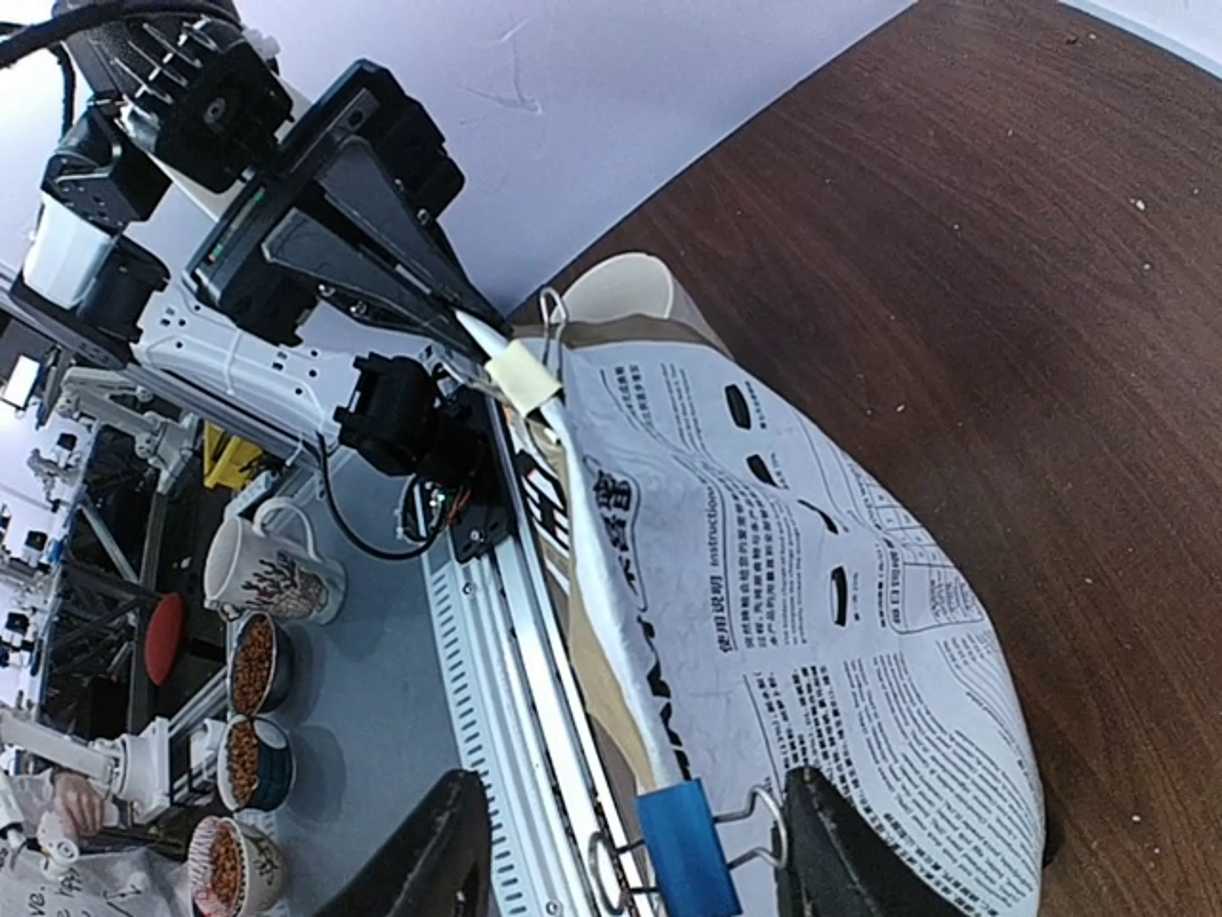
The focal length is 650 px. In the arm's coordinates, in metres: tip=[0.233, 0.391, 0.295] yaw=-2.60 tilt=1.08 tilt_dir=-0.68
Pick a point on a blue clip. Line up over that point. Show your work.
Blue clip: pixel (686, 853)
Where the gripper would land: (658, 801)
Gap right in the image: about 0.004 m
Gap up in the image: about -0.009 m
Image right, in the arm's axes = (cos(yaw), sin(yaw)) = (cos(-2.60), sin(-2.60)) = (-0.857, -0.516)
Image up, in the arm's axes = (-sin(yaw), cos(yaw)) = (0.516, -0.857)
Move = gap right * image right + gap up * image up = 0.004 * (-0.857, -0.516) + (-0.009) * (0.516, -0.857) = (-0.008, 0.006) m
Goal = tip + move = (0.233, 0.391) + (-0.008, 0.006) = (0.225, 0.397) m
Distance to move = sqrt((-0.008)^2 + 0.006^2) = 0.010 m
Already lined up (within 0.02 m)? 0.010 < 0.02, so yes
